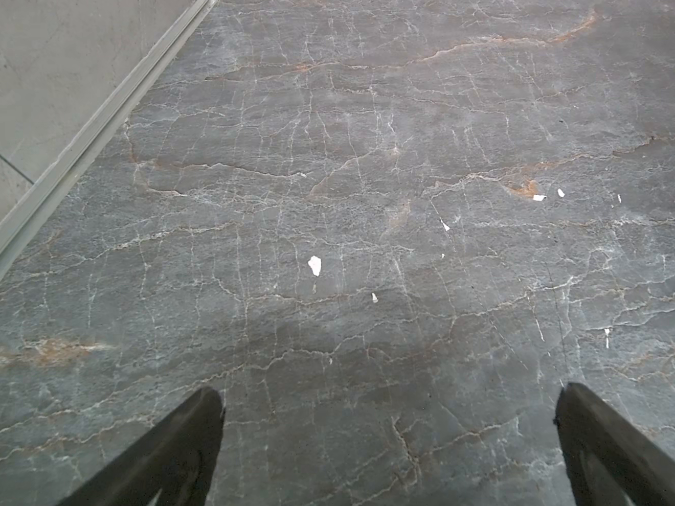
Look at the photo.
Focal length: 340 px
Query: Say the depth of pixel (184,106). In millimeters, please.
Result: approximately 242 mm
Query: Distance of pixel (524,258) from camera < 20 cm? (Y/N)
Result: Y
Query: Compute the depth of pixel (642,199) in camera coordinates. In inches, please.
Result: approximately 6.7 in
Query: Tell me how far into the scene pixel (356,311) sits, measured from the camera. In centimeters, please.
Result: approximately 16.2 cm
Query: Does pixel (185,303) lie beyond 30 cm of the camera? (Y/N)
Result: N
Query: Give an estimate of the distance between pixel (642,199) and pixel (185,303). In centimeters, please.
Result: approximately 24.6 cm
